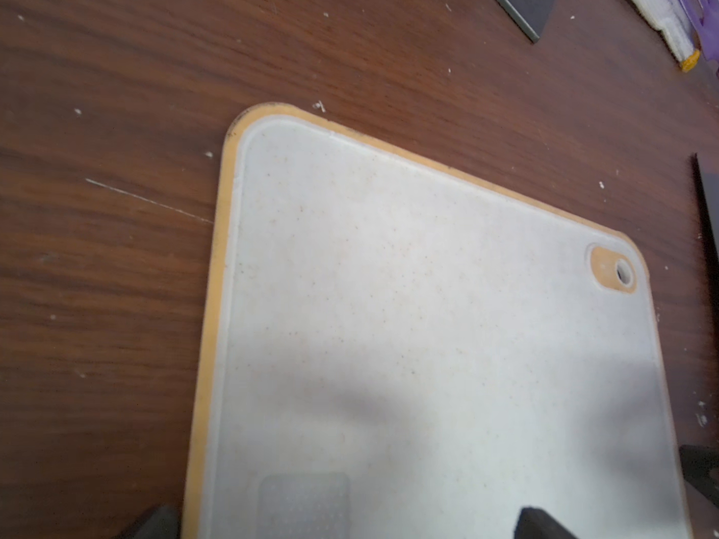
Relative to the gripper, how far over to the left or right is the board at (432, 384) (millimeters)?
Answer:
Right by 35 mm.
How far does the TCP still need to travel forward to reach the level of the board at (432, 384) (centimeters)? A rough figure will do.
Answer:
5 cm.
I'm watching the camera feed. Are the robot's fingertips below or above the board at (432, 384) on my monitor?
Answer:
Below.
